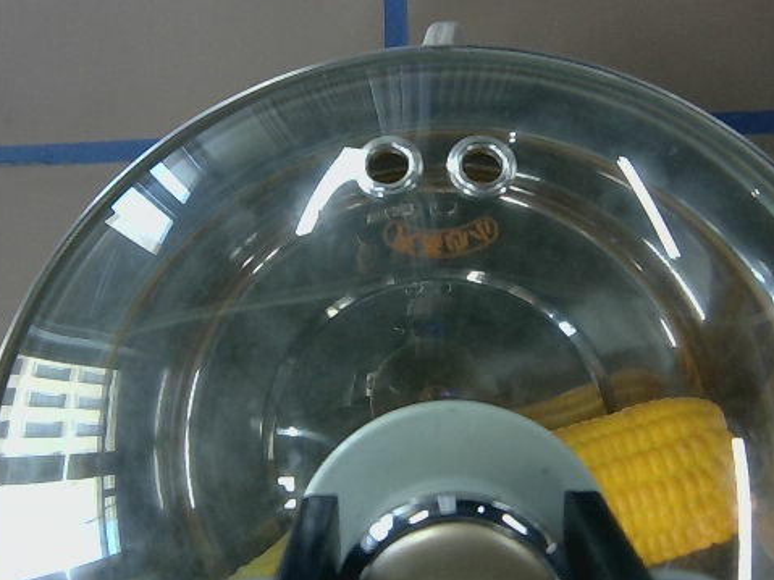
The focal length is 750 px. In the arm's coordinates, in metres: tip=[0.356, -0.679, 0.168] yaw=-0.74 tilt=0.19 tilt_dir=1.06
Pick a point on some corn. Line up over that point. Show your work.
Corn: pixel (660, 459)
Spot straight below the gripper: (449, 534)
Gap right in the image ≈ 0.064 m
Gap up in the image ≈ 0.003 m
Image right, in the arm's axes = (cos(yaw), sin(yaw)) = (cos(-0.74), sin(-0.74)) = (0.738, -0.674)
Image up, in the arm's axes = (-sin(yaw), cos(yaw)) = (0.674, 0.738)
Move = gap right × image right + gap up × image up = 0.064 × (0.738, -0.674) + 0.003 × (0.674, 0.738) = (0.049, -0.041) m
Target = tip + move = (0.356, -0.679) + (0.049, -0.041) = (0.405, -0.720) m
Length of the move = √(0.049² + (-0.041)²) = 0.064 m
Lined up to begin with (within 0.02 m)? 0.064 ≥ 0.02, so no
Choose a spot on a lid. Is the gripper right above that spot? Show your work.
Lid: pixel (380, 233)
Spot straight below the gripper: (449, 534)
Gap right in the image ≈ -0.021 m
Gap up in the image ≈ 0.076 m
Image right, in the arm's axes = (cos(yaw), sin(yaw)) = (cos(-0.74), sin(-0.74)) = (0.738, -0.674)
Image up, in the arm's axes = (-sin(yaw), cos(yaw)) = (0.674, 0.738)
Move = gap right × image right + gap up × image up = -0.021 × (0.738, -0.674) + 0.076 × (0.674, 0.738) = (0.036, 0.070) m
Target = tip + move = (0.356, -0.679) + (0.036, 0.070) = (0.392, -0.609) m
Length of the move = √(0.036² + 0.070²) = 0.079 m
Lined up (within 0.02 m)? 0.079 ≥ 0.02, so no
